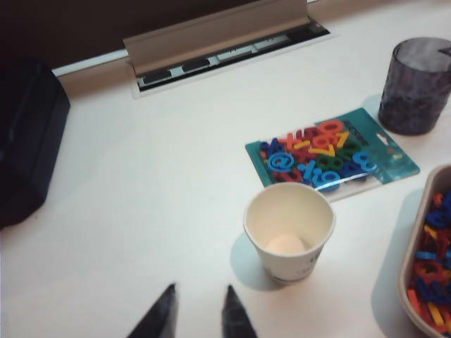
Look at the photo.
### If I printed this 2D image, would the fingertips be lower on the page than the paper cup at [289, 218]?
yes

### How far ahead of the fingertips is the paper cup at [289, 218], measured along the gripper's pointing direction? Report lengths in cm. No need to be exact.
19 centimeters

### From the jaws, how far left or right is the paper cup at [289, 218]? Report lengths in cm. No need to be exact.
7 centimeters right

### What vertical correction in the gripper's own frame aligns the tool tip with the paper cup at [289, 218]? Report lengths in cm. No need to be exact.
12 centimeters down

